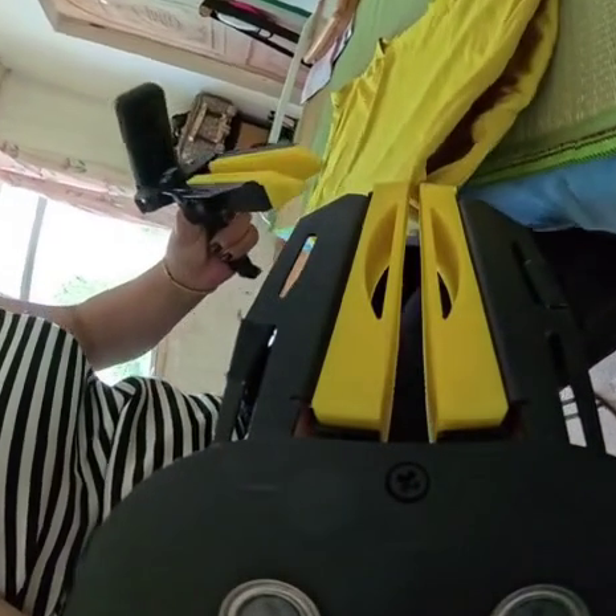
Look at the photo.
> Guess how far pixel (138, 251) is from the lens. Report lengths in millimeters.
3582 mm
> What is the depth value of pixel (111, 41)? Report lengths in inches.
84.1 in
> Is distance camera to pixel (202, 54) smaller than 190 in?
Yes
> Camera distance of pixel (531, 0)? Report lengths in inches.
8.8 in
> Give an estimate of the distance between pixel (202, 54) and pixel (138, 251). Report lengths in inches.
78.2 in
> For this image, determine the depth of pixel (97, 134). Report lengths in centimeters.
313.3 cm
